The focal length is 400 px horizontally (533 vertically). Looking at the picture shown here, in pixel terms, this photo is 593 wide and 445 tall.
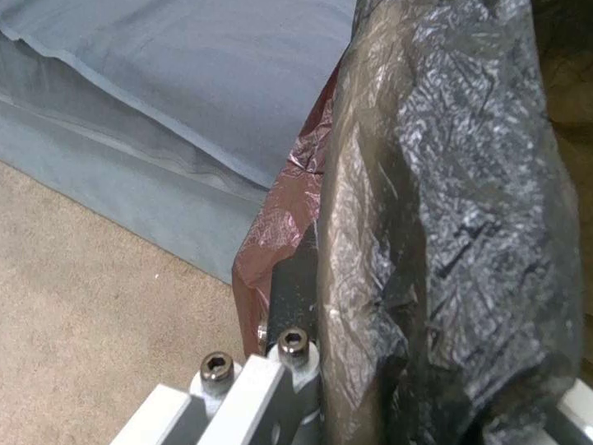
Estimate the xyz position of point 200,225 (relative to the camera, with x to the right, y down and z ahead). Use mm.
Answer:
(-139, 4, 581)

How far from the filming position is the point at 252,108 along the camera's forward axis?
0.399 meters

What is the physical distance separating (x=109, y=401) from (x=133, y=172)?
0.793 ft

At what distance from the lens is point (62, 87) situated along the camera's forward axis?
1.691 feet

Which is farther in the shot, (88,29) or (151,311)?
(151,311)

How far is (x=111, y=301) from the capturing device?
63.3 cm

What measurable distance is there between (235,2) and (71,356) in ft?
1.434

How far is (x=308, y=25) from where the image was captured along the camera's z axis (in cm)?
46.4

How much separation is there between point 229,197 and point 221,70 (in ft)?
0.429

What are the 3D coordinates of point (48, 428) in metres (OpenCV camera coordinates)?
(-0.322, 0.200, 0.520)

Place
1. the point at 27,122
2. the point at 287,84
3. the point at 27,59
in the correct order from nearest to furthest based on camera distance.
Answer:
the point at 287,84
the point at 27,59
the point at 27,122

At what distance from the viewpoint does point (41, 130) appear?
67.2 cm

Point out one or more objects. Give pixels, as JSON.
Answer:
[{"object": "liner", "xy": [447, 206]}]

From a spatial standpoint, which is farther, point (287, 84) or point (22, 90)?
point (22, 90)

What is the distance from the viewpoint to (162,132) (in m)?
0.459

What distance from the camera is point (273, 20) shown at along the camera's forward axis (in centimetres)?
47.4

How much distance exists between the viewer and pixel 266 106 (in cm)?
39.6

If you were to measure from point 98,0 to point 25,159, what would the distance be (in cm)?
36.9
